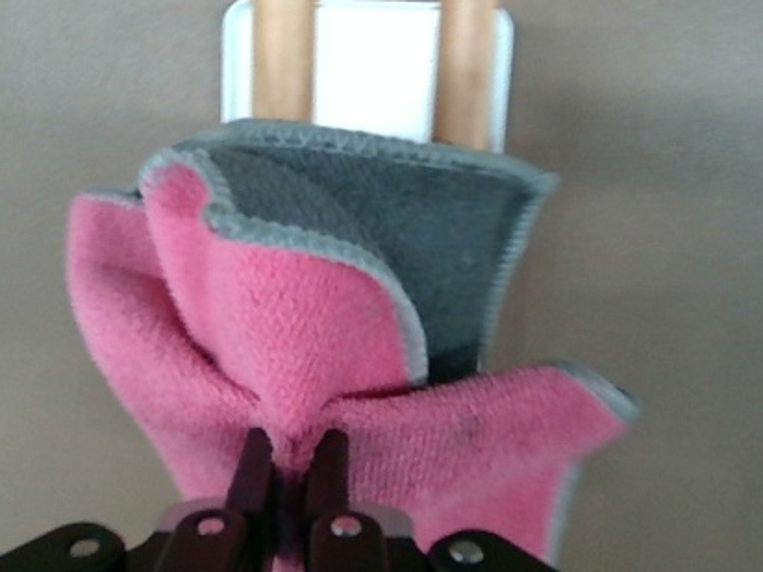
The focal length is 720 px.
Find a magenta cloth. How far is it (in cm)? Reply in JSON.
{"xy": [217, 332], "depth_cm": 16.2}
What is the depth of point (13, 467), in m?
0.316
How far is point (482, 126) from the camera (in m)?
0.179
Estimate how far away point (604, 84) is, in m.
0.274
